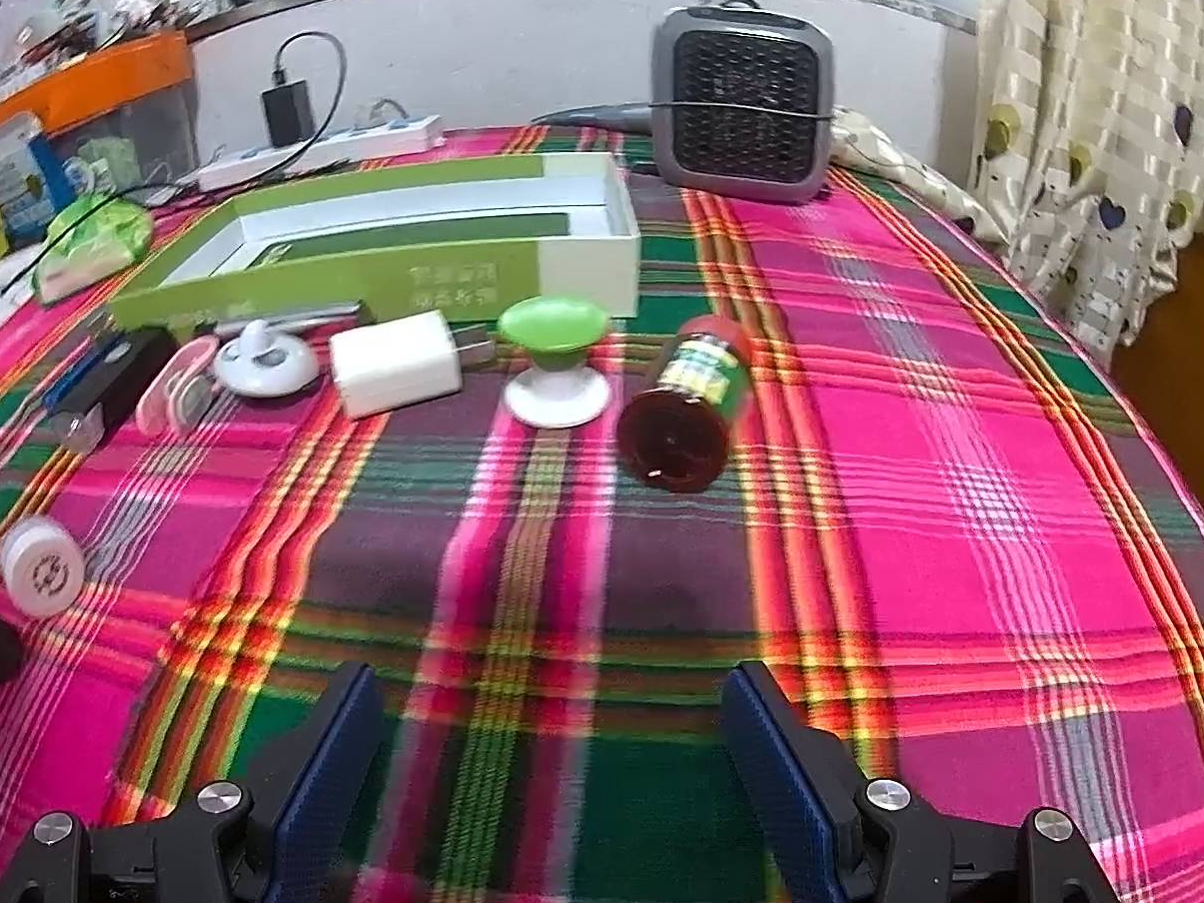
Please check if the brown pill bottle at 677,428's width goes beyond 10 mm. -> Yes.
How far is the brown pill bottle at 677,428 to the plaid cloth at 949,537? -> 86 mm.
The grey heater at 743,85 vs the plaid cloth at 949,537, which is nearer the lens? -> The plaid cloth.
